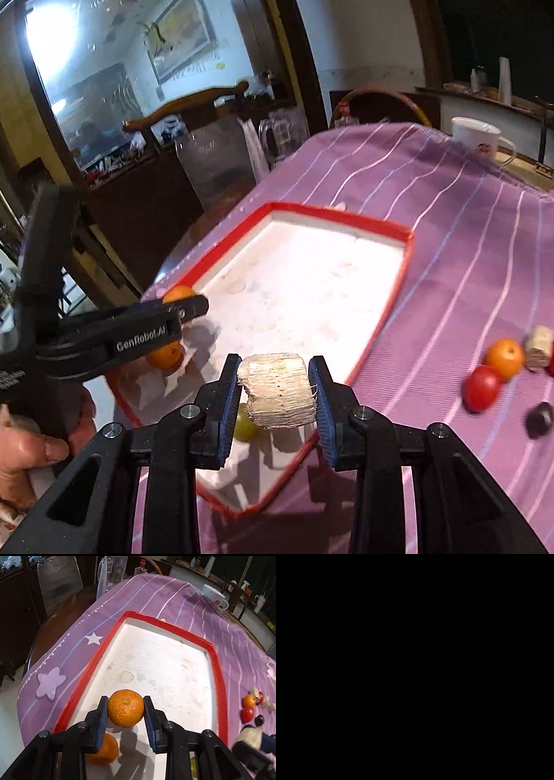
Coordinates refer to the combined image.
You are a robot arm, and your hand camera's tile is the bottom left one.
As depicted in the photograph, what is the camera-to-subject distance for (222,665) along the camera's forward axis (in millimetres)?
259

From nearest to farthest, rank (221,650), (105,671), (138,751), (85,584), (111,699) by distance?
(111,699) < (138,751) < (105,671) < (221,650) < (85,584)

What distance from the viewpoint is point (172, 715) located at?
0.169 meters

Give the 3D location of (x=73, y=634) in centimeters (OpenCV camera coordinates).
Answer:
(-12.2, -6.3, 22.2)

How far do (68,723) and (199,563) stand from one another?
1.797 meters

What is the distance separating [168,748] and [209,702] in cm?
16.7

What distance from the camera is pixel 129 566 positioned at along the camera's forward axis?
131.5 cm

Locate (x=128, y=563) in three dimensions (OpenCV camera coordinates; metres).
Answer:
(-0.080, -1.338, 1.288)

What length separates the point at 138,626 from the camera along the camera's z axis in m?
0.261

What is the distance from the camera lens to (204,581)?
116.0cm

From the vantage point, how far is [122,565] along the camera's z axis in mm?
375

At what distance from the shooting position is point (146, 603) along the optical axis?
0.309 m

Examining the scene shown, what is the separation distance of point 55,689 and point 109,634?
11.8cm

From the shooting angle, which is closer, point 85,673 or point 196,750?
point 196,750

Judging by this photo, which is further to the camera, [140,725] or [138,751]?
[140,725]

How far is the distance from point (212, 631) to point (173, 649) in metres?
0.207

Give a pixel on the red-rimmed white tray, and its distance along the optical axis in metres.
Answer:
(169, 625), 0.250 metres

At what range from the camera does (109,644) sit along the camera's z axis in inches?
7.97

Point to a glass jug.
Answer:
(113, 572)
